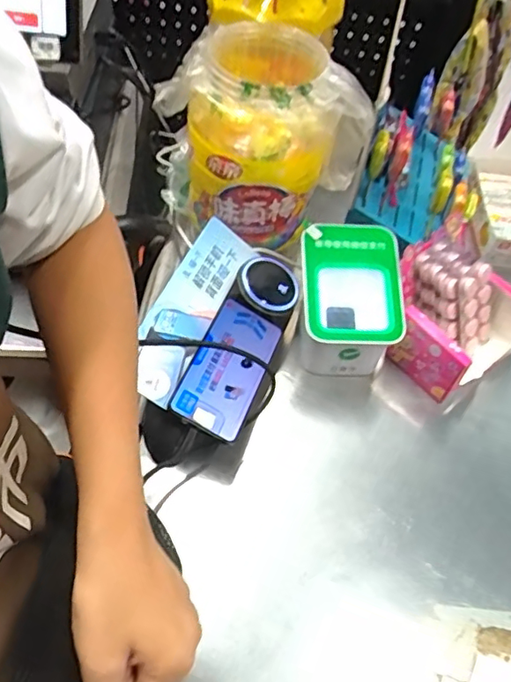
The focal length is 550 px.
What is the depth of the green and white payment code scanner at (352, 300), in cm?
60.9
